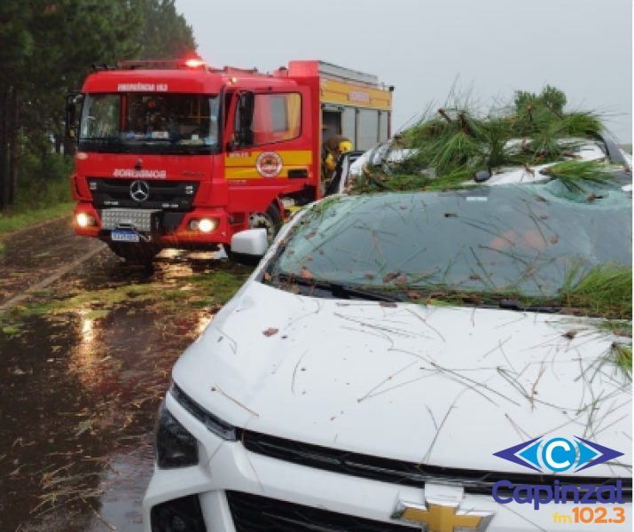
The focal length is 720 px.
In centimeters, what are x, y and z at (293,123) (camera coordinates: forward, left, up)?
(1054, 34, 209)

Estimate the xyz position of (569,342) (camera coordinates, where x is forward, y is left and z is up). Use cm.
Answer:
(260, -91, -28)

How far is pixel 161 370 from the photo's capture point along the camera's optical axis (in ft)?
19.3

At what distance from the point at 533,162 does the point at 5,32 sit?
42.2 ft

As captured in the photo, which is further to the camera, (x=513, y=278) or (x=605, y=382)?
(x=513, y=278)

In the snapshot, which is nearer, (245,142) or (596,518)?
(596,518)

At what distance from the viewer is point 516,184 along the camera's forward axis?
12.7ft

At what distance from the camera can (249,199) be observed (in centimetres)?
1016

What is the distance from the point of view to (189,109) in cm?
965

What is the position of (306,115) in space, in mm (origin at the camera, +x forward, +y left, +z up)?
(10734, 159, 2247)

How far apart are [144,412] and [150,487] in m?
2.48

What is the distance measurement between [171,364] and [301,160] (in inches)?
209

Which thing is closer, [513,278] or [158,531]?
[158,531]

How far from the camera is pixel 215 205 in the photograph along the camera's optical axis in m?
9.62

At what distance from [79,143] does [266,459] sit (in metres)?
8.65

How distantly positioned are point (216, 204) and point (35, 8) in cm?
879

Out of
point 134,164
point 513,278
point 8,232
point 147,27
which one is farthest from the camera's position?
point 147,27

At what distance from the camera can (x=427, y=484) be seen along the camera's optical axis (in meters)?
2.07

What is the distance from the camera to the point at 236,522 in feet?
7.47

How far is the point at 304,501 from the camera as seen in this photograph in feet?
7.03

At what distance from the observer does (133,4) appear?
28.3 m

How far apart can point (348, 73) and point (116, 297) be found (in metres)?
6.39

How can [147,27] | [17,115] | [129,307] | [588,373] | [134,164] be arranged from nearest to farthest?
1. [588,373]
2. [129,307]
3. [134,164]
4. [17,115]
5. [147,27]
